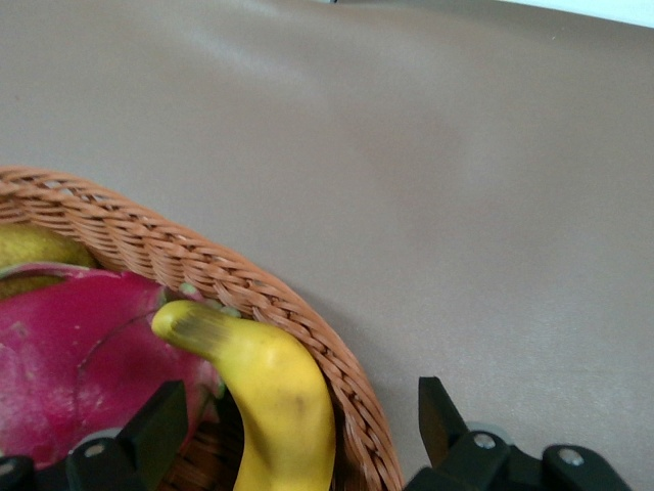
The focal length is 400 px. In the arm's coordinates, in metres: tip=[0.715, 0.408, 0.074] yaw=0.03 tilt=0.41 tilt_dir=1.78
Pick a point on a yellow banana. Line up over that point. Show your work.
Yellow banana: at (272, 399)
Where the gripper would land: (303, 391)
Gap right in the picture ≈ -0.013 m
Gap up in the picture ≈ -0.003 m
Picture right, in the arm's axes = (cos(yaw), sin(yaw)) = (cos(0.03), sin(0.03)) = (1.000, 0.030)
Picture up, in the arm's axes = (-sin(yaw), cos(yaw)) = (-0.030, 1.000)
Move = gap right · picture right + gap up · picture up = -0.013 · (1.000, 0.030) + (-0.003) · (-0.030, 1.000) = (-0.013, -0.003) m
Goal = tip + move = (0.715, 0.408) + (-0.013, -0.003) = (0.702, 0.405) m
Length of the move = √((-0.013)² + (-0.003)²) = 0.013 m
Lined up already (within 0.02 m)? 0.013 < 0.02, so yes
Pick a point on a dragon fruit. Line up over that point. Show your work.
Dragon fruit: at (73, 358)
Where the gripper would land: (303, 391)
Gap right in the picture ≈ -0.085 m
Gap up in the picture ≈ 0.015 m
Picture right, in the arm's axes = (cos(yaw), sin(yaw)) = (cos(0.03), sin(0.03)) = (1.000, 0.030)
Picture up, in the arm's axes = (-sin(yaw), cos(yaw)) = (-0.030, 1.000)
Move = gap right · picture right + gap up · picture up = -0.085 · (1.000, 0.030) + 0.015 · (-0.030, 1.000) = (-0.085, 0.012) m
Goal = tip + move = (0.715, 0.408) + (-0.085, 0.012) = (0.630, 0.420) m
Length of the move = √((-0.085)² + 0.012²) = 0.086 m
Lined up already (within 0.02 m)? 0.086 ≥ 0.02, so no
